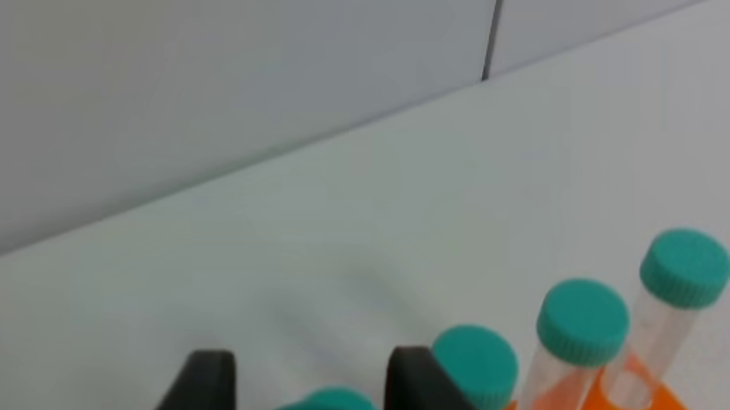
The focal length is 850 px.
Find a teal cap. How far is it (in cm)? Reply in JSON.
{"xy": [584, 318], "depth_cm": 22.8}
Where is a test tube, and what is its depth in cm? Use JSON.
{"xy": [479, 360], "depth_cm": 22.5}
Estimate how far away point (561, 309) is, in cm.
23.0
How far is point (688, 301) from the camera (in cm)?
24.7
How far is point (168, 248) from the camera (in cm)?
42.2
